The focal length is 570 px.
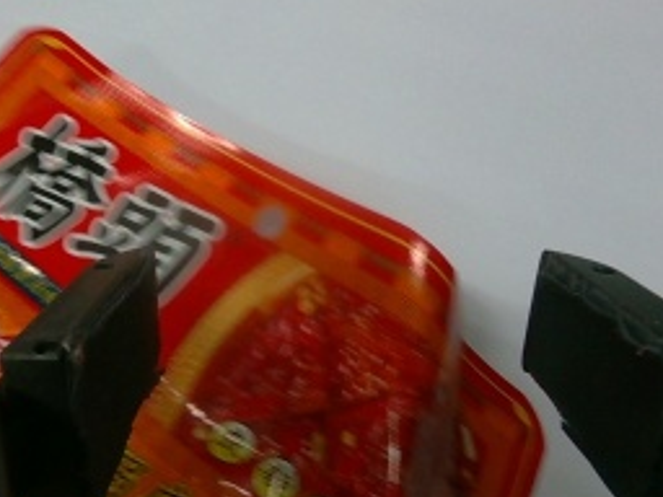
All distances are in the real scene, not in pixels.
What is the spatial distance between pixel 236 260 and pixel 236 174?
2.4 cm

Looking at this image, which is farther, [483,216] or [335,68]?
[335,68]

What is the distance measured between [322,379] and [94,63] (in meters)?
0.110

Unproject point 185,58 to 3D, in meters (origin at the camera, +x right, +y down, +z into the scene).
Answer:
(-0.051, -0.066, 0.192)

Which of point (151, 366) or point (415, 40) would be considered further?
point (415, 40)

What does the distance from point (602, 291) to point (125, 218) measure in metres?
0.103

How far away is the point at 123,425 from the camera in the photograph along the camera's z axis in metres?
0.079

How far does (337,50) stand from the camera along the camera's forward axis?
0.199 meters

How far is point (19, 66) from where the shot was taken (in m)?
0.149

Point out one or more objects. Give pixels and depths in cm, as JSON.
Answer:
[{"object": "packet", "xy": [231, 379], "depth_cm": 11.3}]

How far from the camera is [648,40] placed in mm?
211

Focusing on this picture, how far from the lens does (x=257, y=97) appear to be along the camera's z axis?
0.600 ft

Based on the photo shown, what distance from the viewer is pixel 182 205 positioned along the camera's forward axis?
134 millimetres

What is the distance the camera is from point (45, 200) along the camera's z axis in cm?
13.6

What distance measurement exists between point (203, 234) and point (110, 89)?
2.17 inches

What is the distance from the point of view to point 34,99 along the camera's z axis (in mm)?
147

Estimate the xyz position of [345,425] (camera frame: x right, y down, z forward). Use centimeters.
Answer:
(0.2, 3.4, 10.6)

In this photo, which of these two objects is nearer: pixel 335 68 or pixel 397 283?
pixel 397 283
